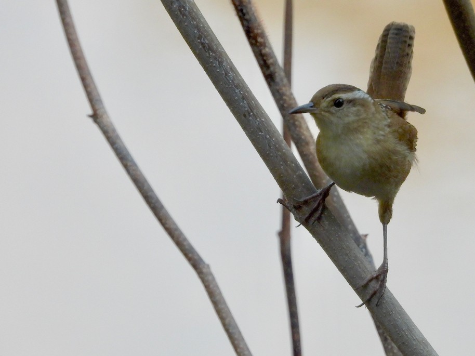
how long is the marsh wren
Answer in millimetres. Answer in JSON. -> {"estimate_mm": 122}
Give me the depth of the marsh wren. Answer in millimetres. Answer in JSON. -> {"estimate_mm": 422}
